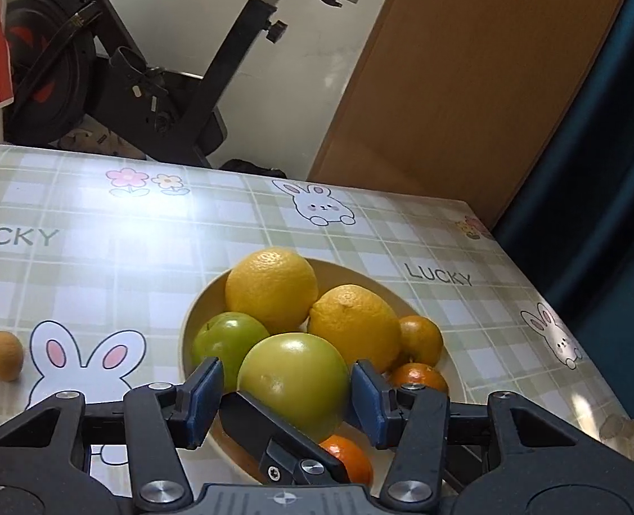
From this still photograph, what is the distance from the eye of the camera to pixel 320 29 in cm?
108.8

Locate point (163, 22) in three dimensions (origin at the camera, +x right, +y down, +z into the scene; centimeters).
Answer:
(-45.4, -72.4, 107.9)

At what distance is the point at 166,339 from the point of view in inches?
9.92

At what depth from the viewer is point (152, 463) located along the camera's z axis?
6.6 cm

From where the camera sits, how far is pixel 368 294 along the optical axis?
26.9 centimetres

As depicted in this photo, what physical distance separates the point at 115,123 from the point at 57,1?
38.8 cm

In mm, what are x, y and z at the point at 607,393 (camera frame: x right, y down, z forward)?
(353, 158, 398)

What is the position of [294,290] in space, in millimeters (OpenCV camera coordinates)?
(-14, 20, 258)

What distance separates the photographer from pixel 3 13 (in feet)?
2.328

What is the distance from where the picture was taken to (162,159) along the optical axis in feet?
3.362

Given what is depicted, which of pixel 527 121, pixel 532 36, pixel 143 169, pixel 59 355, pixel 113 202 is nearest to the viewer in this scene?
pixel 59 355

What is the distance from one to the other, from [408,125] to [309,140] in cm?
74.5

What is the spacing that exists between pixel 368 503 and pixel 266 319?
19.9 centimetres

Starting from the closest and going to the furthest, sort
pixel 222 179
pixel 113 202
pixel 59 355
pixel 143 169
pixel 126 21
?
pixel 59 355
pixel 113 202
pixel 143 169
pixel 222 179
pixel 126 21

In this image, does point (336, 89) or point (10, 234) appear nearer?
point (10, 234)

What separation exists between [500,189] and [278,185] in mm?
381

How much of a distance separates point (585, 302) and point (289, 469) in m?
0.579

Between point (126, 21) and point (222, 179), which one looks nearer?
point (222, 179)

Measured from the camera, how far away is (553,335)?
1.437ft

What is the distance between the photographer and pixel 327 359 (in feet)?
0.488

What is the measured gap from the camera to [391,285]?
1.277 ft

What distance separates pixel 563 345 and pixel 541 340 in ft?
0.148

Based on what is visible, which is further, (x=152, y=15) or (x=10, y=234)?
(x=152, y=15)
